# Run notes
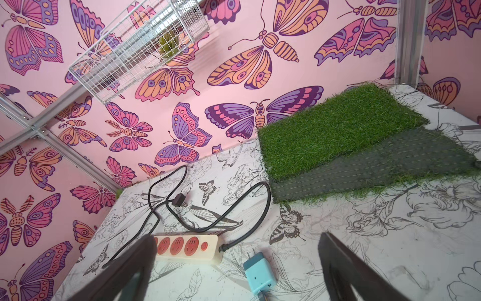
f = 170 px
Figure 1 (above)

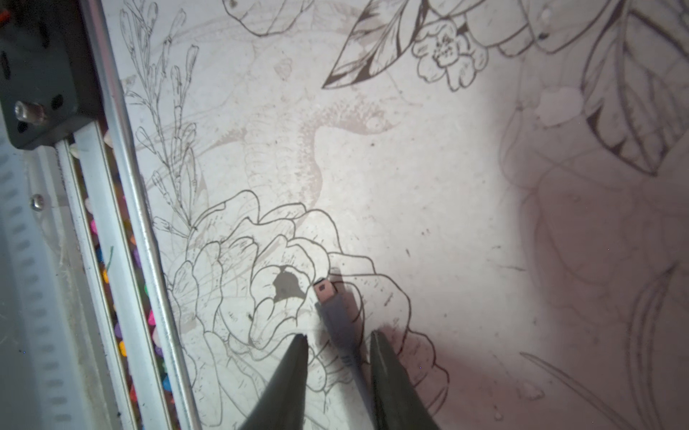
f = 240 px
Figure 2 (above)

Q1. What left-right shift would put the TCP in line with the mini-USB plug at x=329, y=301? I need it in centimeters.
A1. left 0.4 cm

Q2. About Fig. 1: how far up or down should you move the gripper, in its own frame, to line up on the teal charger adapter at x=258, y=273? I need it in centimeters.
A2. down 21.0 cm

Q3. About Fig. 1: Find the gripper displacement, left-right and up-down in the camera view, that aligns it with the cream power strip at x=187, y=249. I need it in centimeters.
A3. left 11.0 cm, down 26.5 cm

